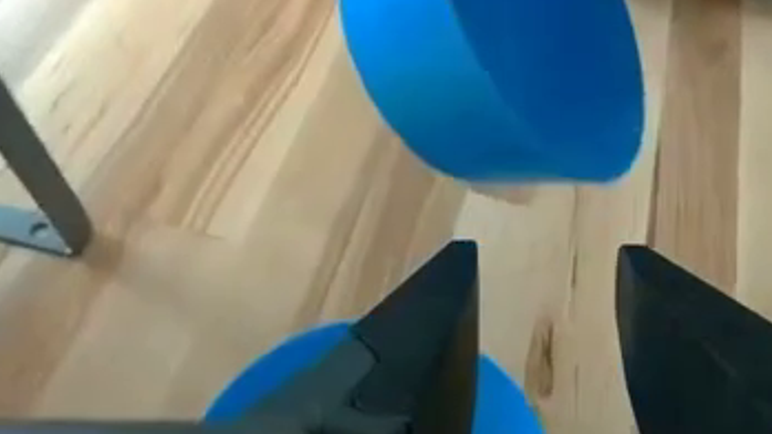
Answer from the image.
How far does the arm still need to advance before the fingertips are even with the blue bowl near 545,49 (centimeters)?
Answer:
About 17.0 cm
